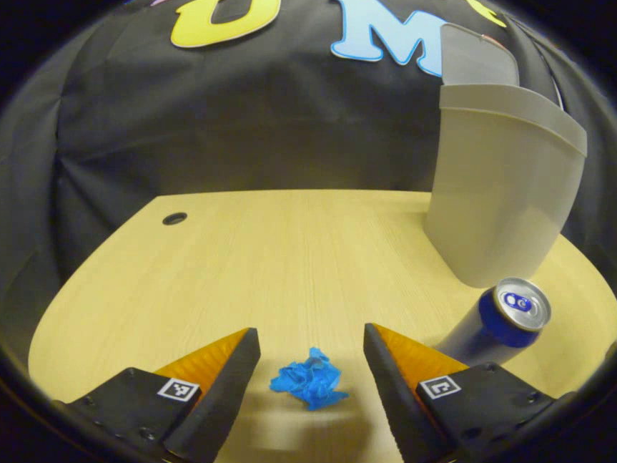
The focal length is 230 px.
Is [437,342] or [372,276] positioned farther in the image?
[372,276]

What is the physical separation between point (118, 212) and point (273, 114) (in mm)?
620

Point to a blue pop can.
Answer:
[499, 320]

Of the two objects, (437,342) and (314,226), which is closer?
(437,342)

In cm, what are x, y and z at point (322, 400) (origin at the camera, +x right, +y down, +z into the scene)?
(1.1, 15.7, 13.8)

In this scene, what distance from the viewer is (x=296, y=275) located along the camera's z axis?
0.984 ft

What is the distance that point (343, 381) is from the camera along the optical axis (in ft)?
0.541

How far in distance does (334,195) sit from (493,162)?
38.9cm

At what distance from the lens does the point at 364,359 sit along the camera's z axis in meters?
0.185

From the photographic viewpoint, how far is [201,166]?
52.8cm

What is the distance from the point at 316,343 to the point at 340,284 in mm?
100

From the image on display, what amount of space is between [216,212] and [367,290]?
37.0 cm

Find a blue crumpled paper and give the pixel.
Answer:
(307,382)

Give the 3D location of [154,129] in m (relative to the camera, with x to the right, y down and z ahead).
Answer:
(-0.403, -0.306, 0.443)

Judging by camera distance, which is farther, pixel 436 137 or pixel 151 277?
pixel 436 137

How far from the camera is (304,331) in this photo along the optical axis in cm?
22.0

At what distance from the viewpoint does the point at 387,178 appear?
56.9 cm

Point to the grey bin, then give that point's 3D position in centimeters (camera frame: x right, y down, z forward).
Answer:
(499, 200), at (22.9, -4.4, 20.1)

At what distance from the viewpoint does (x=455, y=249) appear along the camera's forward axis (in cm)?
29.9

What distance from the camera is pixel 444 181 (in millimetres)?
332

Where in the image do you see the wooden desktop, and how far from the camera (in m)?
[281,256], 0.338 m
